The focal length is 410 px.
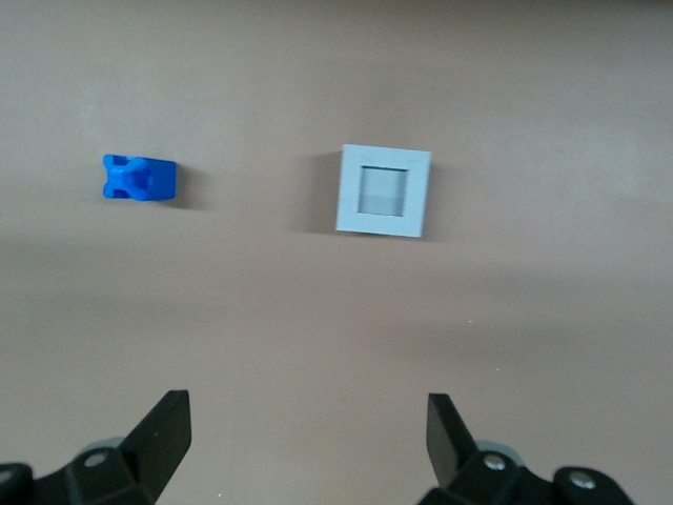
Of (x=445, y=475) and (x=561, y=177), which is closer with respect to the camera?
(x=445, y=475)

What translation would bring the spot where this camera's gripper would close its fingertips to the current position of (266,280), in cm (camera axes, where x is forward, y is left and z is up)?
(37.0, 8.7, 1.8)

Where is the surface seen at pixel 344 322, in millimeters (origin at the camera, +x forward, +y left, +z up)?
(535, -4, -91)

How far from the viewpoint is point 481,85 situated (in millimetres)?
485

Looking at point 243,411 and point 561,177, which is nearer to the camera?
point 561,177

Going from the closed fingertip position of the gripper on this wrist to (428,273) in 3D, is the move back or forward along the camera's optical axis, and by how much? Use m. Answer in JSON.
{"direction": "forward", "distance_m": 0.369}

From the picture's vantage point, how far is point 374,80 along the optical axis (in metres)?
0.483

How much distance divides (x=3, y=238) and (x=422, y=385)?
0.579 metres

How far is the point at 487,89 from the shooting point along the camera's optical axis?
1.594 ft

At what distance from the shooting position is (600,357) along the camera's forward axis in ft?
1.789

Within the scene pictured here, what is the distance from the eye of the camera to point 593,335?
1.771 ft

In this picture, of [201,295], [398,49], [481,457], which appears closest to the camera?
[481,457]

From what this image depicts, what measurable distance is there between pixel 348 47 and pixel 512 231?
0.303 meters

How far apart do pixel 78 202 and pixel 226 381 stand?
299 mm

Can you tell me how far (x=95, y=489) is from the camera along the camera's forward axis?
84 mm

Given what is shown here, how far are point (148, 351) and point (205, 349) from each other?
0.077 meters

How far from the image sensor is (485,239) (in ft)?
1.693

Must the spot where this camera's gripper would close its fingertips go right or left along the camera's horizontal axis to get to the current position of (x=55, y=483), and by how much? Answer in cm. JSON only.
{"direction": "left", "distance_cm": 5.6}

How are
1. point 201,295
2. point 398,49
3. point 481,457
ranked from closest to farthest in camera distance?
1. point 481,457
2. point 398,49
3. point 201,295

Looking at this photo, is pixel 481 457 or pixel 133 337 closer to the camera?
pixel 481 457

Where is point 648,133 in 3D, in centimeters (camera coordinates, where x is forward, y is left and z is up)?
(49.6, -37.9, 14.9)

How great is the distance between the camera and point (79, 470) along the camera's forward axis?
0.091 metres

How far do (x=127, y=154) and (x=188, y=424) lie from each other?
444 millimetres

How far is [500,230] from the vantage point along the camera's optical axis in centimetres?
51.4

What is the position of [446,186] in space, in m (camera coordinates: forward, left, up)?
(0.505, -0.131, 0.083)

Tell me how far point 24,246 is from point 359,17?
1.662 feet

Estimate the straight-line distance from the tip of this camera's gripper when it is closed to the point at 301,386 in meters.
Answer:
0.418
